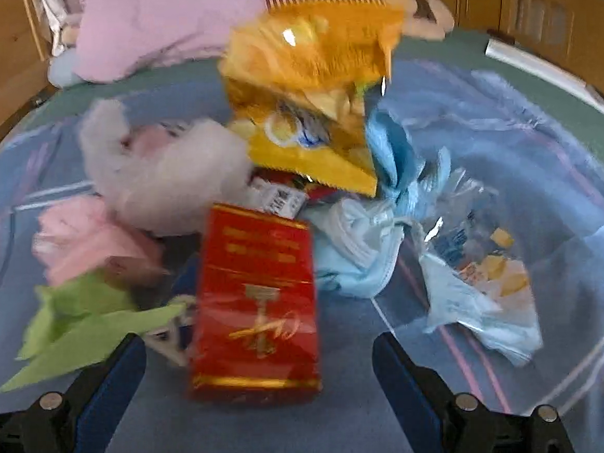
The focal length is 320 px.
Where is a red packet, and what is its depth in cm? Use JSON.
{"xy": [255, 302], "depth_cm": 14.1}
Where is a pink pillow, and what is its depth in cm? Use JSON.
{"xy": [167, 16], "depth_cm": 56.0}
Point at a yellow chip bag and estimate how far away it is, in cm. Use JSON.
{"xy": [307, 74], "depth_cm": 16.2}
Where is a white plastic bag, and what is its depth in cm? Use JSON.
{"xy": [167, 177], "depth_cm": 14.6}
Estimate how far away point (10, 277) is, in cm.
21.5
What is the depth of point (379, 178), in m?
0.18
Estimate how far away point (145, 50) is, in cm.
55.9
